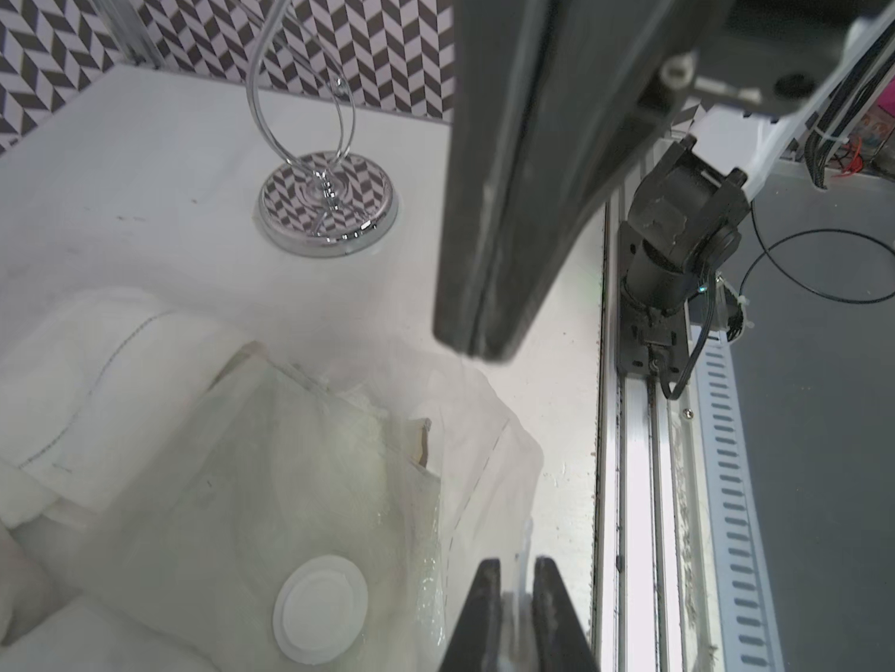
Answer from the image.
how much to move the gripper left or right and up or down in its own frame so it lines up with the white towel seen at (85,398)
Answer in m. left: 0.298 meters, down: 0.085 meters
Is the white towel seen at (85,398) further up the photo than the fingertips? yes
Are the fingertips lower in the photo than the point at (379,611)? no
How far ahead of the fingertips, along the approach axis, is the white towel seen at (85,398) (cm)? approximately 18.0 centimeters
